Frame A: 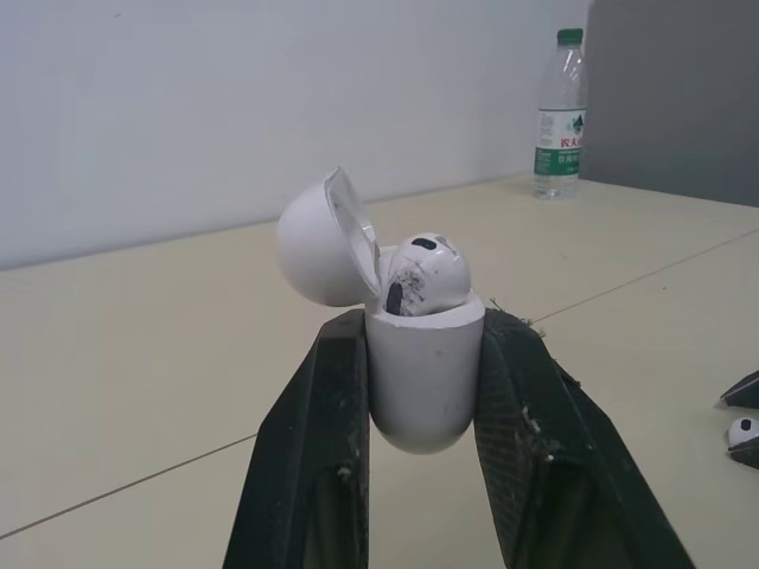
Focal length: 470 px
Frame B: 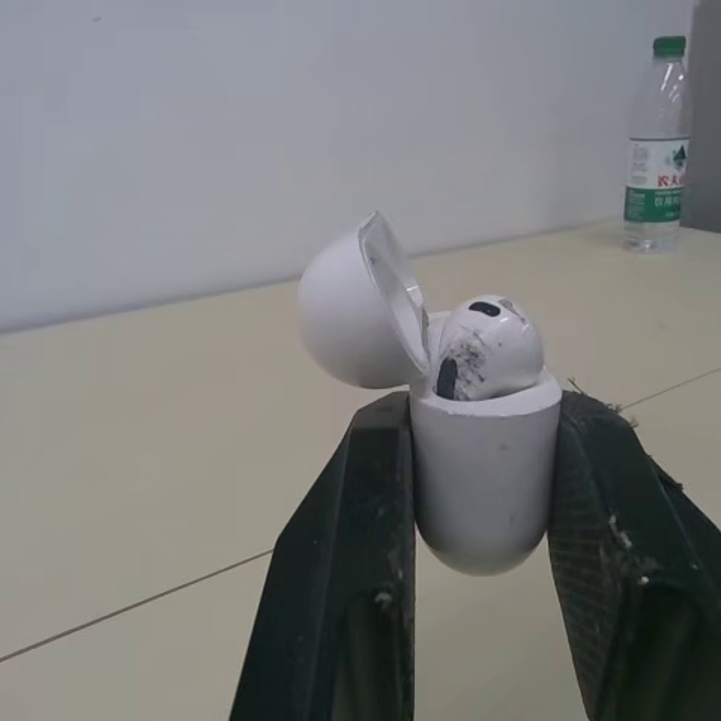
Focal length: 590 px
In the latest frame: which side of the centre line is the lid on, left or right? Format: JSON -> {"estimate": "right"}
